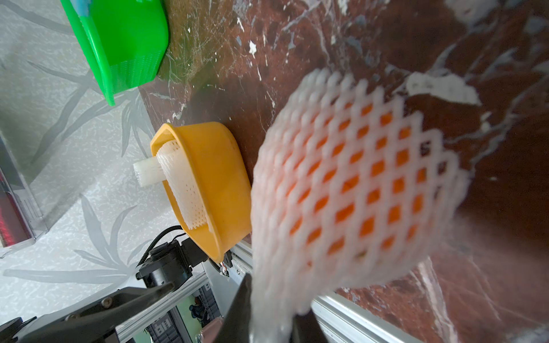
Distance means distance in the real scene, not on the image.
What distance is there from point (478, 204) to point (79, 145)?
0.82 meters

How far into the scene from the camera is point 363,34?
98mm

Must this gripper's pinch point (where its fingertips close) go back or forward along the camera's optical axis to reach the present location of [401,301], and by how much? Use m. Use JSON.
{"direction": "forward", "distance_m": 0.037}

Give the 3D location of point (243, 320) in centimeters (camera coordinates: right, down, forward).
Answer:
(-0.9, 4.8, 6.8)

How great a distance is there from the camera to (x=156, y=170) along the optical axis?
298 millimetres

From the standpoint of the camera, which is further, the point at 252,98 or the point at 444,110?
the point at 252,98

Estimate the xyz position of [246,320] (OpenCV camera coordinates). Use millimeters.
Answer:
(-8, 50, 70)

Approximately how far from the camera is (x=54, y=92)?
542 millimetres

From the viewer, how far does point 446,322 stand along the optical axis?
4.45 inches

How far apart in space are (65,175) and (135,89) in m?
0.32

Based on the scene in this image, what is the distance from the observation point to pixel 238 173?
0.719 ft

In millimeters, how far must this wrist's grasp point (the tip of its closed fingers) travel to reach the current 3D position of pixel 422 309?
105

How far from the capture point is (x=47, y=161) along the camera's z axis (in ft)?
1.75

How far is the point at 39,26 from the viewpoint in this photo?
1.716 ft

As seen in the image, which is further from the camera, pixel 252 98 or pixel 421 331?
pixel 252 98

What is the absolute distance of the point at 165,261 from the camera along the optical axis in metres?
0.39

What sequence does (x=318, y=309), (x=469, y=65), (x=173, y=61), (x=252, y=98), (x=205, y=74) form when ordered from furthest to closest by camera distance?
(x=173, y=61)
(x=205, y=74)
(x=318, y=309)
(x=252, y=98)
(x=469, y=65)

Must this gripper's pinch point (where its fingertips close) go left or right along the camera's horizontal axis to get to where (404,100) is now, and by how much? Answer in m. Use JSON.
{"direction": "right", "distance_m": 0.066}

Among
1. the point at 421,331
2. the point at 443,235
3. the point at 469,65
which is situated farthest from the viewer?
the point at 421,331

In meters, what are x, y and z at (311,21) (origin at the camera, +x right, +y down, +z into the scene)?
(0.026, -0.085, 0.116)

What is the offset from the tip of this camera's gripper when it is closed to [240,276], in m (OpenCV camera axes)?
(-0.057, 0.149, 0.302)

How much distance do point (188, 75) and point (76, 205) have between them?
1.914 ft

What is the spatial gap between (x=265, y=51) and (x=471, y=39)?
11.9 cm

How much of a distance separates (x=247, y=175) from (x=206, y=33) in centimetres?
14.9

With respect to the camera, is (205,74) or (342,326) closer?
(342,326)

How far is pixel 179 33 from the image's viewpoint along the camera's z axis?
0.26 metres
